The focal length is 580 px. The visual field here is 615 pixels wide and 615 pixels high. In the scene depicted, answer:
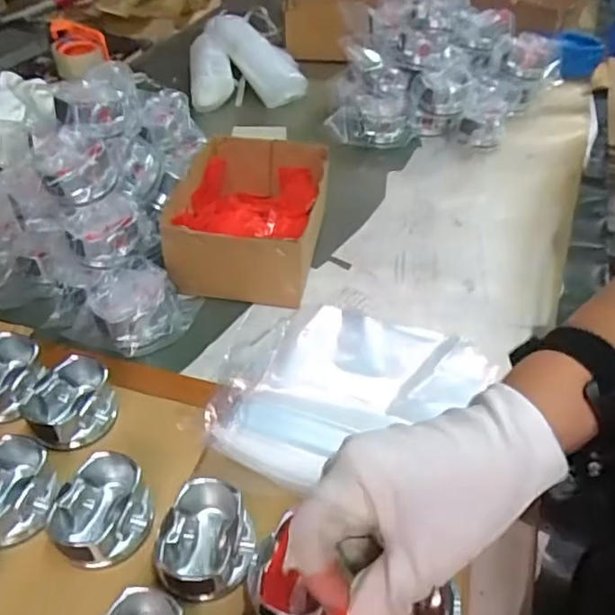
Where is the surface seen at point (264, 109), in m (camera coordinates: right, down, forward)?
(-0.070, -0.327, 0.948)

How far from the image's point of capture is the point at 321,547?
0.832 ft

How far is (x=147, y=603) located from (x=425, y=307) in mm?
390

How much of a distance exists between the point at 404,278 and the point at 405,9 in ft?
1.535

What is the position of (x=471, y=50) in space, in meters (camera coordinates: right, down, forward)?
(0.253, -0.396, 0.887)

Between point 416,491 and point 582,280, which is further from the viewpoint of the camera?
point 582,280

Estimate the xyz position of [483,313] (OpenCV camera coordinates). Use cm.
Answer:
(18.7, 0.6, 61.3)

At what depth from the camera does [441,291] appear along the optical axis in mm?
642

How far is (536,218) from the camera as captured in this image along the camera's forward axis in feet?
2.401

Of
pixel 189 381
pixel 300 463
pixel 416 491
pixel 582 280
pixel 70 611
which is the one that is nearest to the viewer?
pixel 416 491

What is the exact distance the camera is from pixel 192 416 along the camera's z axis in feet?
1.669

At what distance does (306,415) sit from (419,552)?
254 mm

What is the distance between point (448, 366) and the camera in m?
0.548

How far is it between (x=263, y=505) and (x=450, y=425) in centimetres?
22.5

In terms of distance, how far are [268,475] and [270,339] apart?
15.9cm

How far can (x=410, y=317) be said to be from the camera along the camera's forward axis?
0.607 meters

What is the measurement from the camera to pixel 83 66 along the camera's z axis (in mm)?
1046

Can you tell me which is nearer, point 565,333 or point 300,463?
point 565,333

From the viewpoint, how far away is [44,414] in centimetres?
48.1

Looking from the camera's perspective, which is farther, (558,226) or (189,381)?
(558,226)

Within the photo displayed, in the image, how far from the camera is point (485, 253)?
68.9 centimetres

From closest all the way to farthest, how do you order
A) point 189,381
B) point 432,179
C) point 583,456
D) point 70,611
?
1. point 583,456
2. point 70,611
3. point 189,381
4. point 432,179

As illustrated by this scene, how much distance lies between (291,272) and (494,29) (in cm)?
57.4
